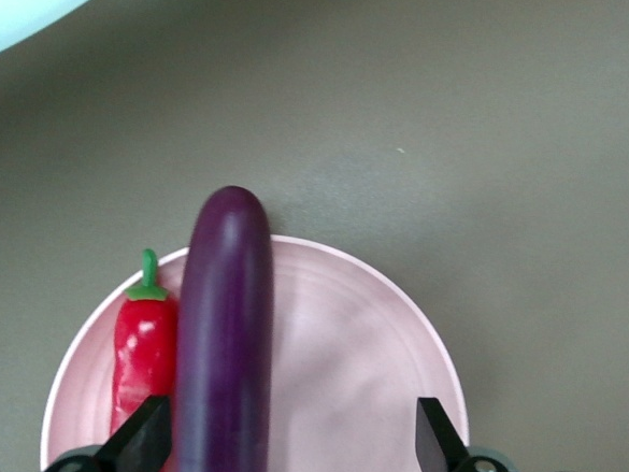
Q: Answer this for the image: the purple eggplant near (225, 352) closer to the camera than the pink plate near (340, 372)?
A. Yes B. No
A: A. Yes
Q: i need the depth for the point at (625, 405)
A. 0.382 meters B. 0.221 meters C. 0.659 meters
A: B. 0.221 meters
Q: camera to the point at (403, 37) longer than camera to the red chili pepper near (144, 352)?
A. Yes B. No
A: A. Yes
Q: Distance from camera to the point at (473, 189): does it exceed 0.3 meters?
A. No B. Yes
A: A. No
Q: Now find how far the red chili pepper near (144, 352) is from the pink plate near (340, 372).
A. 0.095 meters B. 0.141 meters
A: A. 0.095 meters
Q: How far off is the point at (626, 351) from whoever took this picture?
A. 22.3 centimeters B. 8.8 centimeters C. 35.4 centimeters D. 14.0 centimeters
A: A. 22.3 centimeters
